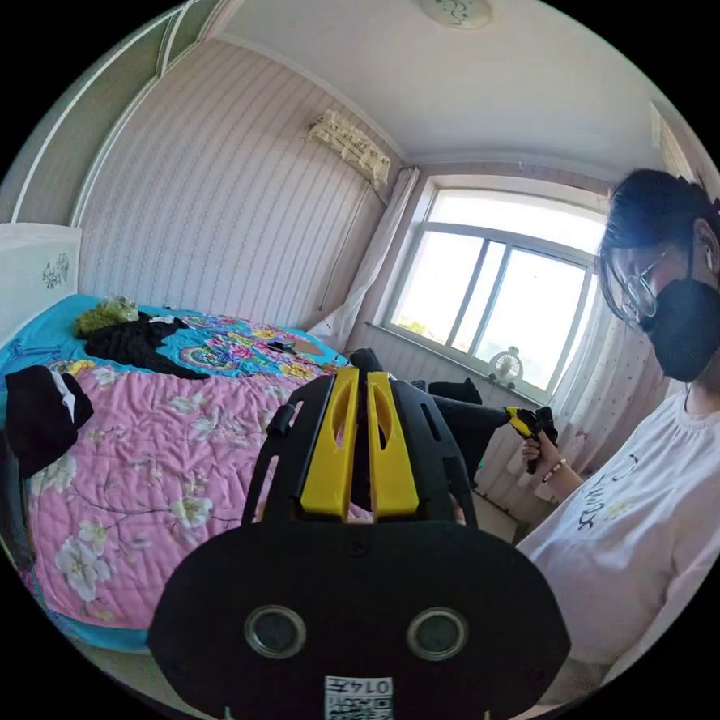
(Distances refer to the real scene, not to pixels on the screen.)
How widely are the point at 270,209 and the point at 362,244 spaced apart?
1535 millimetres

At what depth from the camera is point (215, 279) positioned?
91.20 inches

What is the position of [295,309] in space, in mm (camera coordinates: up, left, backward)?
(728, 941, -3197)

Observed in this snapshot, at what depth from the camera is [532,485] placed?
5.812 ft

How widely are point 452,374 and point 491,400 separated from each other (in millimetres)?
564

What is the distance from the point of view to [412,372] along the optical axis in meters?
2.98

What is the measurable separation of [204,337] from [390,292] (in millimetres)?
2627

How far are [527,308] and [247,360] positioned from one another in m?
3.00

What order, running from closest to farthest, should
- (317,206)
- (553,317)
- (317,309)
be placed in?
(553,317) < (317,206) < (317,309)

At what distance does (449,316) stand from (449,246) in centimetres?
107.7

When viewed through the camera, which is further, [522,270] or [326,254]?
[326,254]

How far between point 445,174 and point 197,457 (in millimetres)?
4246

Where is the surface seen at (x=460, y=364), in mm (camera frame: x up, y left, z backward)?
(-44, -1203, -2576)

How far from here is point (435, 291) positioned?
3.09m

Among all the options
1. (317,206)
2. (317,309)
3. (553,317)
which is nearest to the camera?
(553,317)

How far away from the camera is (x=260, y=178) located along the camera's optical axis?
6.720ft

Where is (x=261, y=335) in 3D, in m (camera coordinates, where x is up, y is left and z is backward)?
(0.266, 1.071, -2.339)

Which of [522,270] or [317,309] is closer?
[522,270]

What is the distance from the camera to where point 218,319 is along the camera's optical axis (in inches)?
89.77

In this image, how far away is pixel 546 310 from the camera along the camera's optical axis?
207.8cm

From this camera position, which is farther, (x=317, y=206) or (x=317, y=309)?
(x=317, y=309)

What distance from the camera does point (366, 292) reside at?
3466mm

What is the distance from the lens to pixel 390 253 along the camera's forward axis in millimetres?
3236
